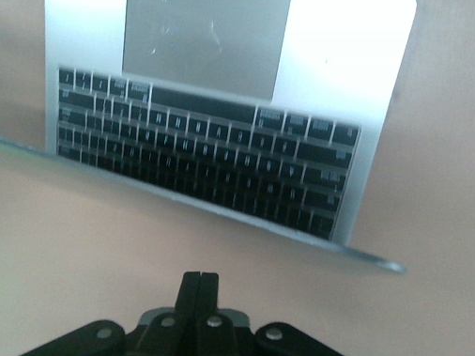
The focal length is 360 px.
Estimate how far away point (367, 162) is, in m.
0.270
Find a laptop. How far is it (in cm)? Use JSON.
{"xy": [229, 92], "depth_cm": 28.6}
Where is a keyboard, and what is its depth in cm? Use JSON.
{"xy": [271, 164], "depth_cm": 29.1}
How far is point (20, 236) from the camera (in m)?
0.413
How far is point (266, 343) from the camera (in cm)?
10.5
